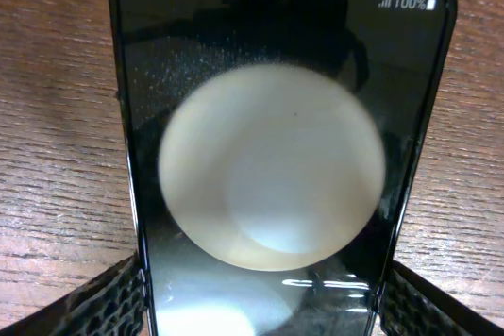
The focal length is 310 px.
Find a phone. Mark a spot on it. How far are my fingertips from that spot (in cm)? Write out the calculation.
Where the fingertips would meet: at (265, 275), depth: about 9.5 cm
Phone: at (369, 40), depth: about 6.4 cm
Forward = object depth - fingertip depth = 6.4 - 9.5 = -3.1 cm
Right of the fingertips: about 2.2 cm
Down from the fingertips: about -6.0 cm
Total distance = sqrt(forward^2 + right^2 + down^2) = sqrt((-3.1)^2 + 2.2^2 + (-6.0)^2) = 7.1 cm
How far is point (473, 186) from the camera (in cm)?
8.5
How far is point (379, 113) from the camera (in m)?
0.070
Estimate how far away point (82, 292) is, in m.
0.069
